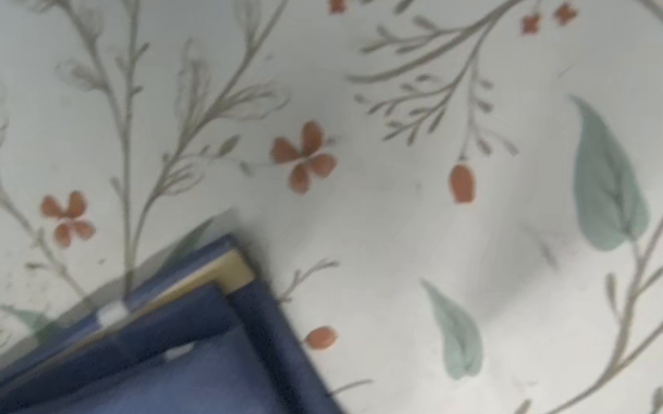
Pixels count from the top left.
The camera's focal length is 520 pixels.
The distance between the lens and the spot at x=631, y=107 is 4 inches.
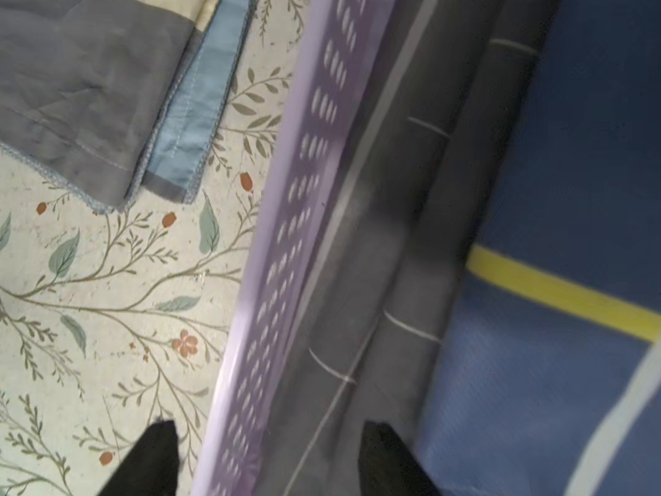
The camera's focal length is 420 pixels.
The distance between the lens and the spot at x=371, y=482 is 4 inches.
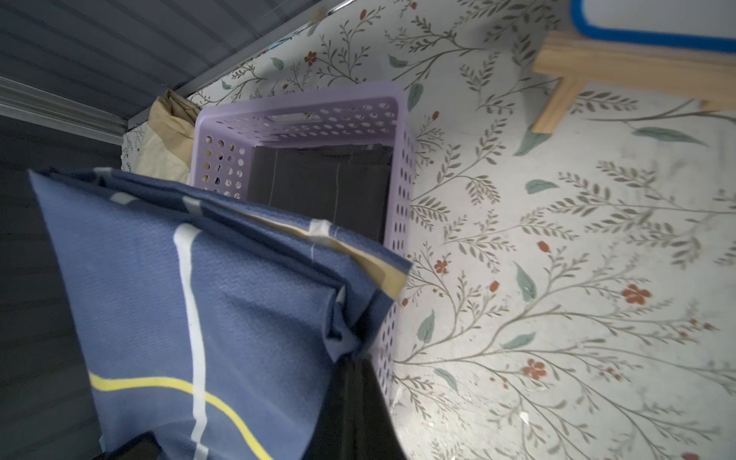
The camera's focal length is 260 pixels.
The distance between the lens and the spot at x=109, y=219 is 4 inches.
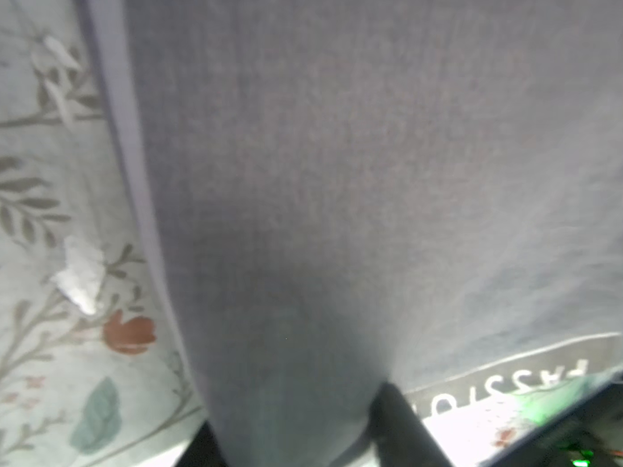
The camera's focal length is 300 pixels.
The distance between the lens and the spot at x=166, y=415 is 3 inches.
